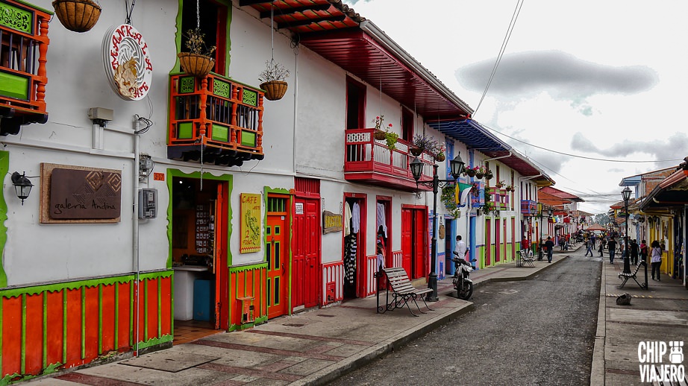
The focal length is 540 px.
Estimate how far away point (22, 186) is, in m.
5.988
